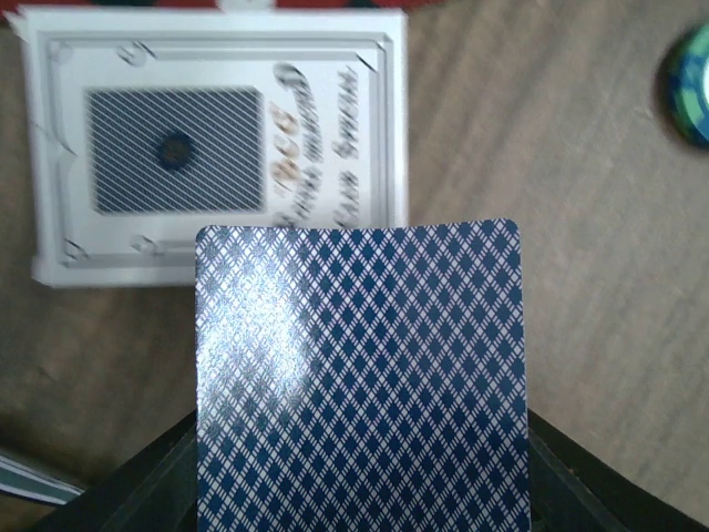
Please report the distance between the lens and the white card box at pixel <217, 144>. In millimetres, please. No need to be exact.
103 mm.

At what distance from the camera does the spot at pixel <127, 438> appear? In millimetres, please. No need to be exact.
128 mm.

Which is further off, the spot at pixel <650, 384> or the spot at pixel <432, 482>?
The spot at pixel <650, 384>.

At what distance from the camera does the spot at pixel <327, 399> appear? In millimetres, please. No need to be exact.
72 mm.

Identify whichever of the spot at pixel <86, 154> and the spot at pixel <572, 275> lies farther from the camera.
The spot at pixel <572, 275>.

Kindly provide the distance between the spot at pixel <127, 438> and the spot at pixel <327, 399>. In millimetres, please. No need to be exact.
89 mm.

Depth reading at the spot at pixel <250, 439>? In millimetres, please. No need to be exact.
71 mm.

